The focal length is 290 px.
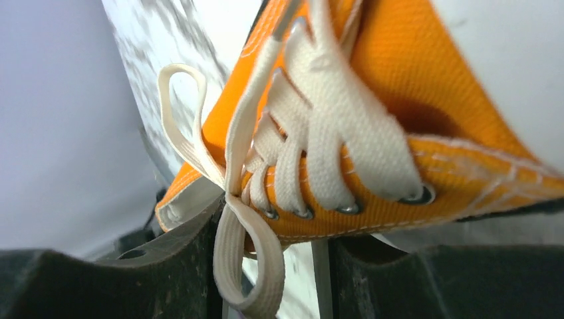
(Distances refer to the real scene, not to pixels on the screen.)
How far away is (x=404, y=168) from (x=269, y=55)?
0.154 feet

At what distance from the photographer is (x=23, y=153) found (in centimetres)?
52.0

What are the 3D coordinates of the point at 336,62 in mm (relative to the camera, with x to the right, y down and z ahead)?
(13, -25, 72)

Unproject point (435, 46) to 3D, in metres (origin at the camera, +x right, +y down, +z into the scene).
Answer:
(0.039, -0.030, 0.074)

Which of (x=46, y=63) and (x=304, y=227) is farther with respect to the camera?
(x=46, y=63)

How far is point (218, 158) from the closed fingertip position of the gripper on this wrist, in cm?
4.3

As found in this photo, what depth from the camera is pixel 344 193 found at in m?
0.074

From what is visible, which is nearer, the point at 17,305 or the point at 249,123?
the point at 17,305

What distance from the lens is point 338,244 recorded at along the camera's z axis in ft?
0.271

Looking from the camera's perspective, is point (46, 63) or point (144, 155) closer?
point (46, 63)

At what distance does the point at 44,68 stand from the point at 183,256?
572 mm

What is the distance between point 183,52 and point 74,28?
363 mm

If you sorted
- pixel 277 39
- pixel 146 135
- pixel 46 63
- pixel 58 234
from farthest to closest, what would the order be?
pixel 58 234
pixel 146 135
pixel 46 63
pixel 277 39

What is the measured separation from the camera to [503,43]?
7.2 centimetres

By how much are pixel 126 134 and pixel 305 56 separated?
650 millimetres

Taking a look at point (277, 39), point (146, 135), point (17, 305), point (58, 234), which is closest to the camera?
point (17, 305)

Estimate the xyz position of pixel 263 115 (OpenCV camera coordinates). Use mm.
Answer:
(-6, -14, 90)

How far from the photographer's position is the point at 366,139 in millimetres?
69

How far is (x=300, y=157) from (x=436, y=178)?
0.034m

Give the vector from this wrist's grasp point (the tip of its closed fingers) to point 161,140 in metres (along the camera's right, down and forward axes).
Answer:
(-0.202, -0.054, 0.340)

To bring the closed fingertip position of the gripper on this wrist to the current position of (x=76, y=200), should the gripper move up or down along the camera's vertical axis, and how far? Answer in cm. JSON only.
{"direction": "down", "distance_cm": 6.8}

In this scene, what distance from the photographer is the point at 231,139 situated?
9.5 centimetres

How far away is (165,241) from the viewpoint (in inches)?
3.30

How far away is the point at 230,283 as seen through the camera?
9.1cm

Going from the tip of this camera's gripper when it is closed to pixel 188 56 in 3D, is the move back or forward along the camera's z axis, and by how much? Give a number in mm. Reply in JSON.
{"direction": "forward", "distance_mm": 92}

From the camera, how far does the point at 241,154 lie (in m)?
0.097
